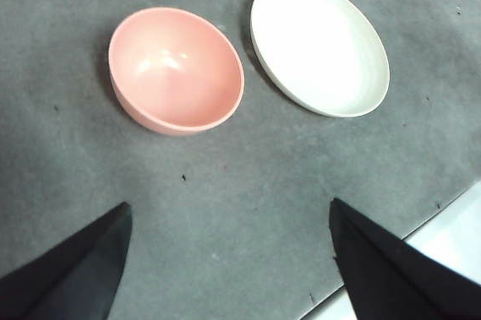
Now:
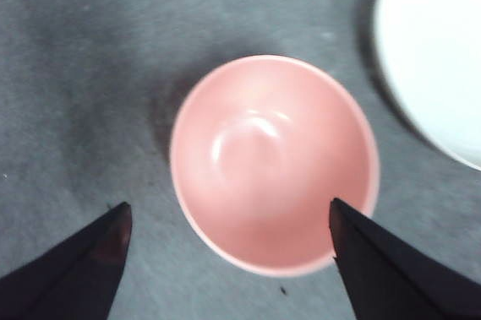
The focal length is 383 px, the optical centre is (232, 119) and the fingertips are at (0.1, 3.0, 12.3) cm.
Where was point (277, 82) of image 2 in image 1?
[182, 31]
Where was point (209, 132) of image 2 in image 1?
[134, 58]
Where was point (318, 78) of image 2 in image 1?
[210, 29]
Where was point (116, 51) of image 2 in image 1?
[69, 12]
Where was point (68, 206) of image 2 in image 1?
[25, 103]
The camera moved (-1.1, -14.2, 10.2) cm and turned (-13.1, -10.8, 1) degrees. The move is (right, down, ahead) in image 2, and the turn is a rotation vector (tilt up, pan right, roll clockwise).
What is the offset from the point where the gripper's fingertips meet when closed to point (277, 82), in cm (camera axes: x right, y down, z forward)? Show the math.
Match in image 1: (182, 31)
Lens distortion: small
Without the rotation = (182, 31) rotated by (13.1, 10.8, -1) degrees = (251, -67)
Shift in y = -67 - 82 = -149 px
Pixels from centre = -67 - 119 = -186 px
Depth = (focal length · move down - pixels from centre · move ahead) / shift = (383 · (-14.2) - (-186) · 10.2) / (-149) = (-5438.6 - (-1897.2)) / (-149) = -3541.4 / (-149) = 23.8 cm
Right of the camera = (x - centre x) · depth / focal length = (277 - 232) · 23.8 / 383 = 2.8 cm
Down from the camera = (y - centre y) · depth / focal length = (82 - 119) · 23.8 / 383 = -2.3 cm
Offset = (right, down, depth) - fingertips = (2.8, -2.3, 23.8) - (0.1, 3.0, 12.3) = (2.7, -5.3, 11.5) cm
Between the fingers? no
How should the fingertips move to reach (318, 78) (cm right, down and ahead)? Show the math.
Match in image 1: (210, 29)
Lens distortion: small
Without the rotation = (210, 29) rotated by (13.1, 10.8, -1) degrees = (282, -72)
Shift in y = -72 - 78 = -150 px
Pixels from centre = -72 - 119 = -191 px
Depth = (focal length · move down - pixels from centre · move ahead) / shift = (383 · (-14.2) - (-191) · 10.2) / (-150) = (-5438.6 - (-1948.2)) / (-150) = -3490.4 / (-150) = 23.3 cm
Right of the camera = (x - centre x) · depth / focal length = (318 - 232) · 23.3 / 383 = 5.2 cm
Down from the camera = (y - centre y) · depth / focal length = (78 - 119) · 23.3 / 383 = -2.5 cm
Offset = (right, down, depth) - fingertips = (5.2, -2.5, 23.3) - (0.1, 3.0, 12.3) = (5.1, -5.5, 11.0) cm
Between the fingers? no
